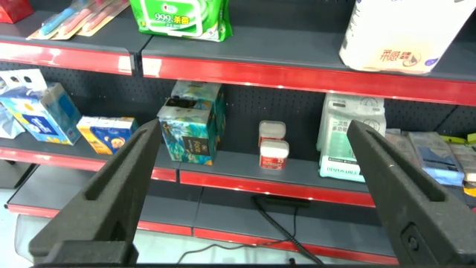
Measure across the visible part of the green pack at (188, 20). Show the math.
Physical size ≈ 17.8 cm
Edges: (137, 20), (228, 20)
Apparent size = 228 - 137 = 91 px
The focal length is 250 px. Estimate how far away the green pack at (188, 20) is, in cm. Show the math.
Distance from the camera = focal length · physical size / apparent size = 250 · 17.8 / 91 = 48.9 cm
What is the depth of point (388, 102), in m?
0.797
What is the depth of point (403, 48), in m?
0.385
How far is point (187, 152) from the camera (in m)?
0.710
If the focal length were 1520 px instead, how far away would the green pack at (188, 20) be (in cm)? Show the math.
Distance from the camera = focal length · physical size / apparent size = 1520 · 17.8 / 91 = 297.3 cm
